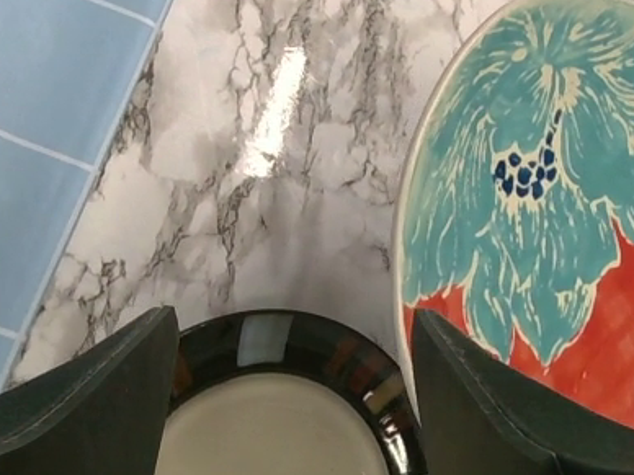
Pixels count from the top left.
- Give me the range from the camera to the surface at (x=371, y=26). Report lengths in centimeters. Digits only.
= 41.1
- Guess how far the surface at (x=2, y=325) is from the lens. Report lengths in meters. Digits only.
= 0.274
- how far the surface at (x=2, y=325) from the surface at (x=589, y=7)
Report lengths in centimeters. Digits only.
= 27.1
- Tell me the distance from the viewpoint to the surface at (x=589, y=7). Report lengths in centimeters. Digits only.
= 24.1
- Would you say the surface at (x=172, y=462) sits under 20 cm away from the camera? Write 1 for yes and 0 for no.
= 0
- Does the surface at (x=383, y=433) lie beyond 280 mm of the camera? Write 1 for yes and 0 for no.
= 1
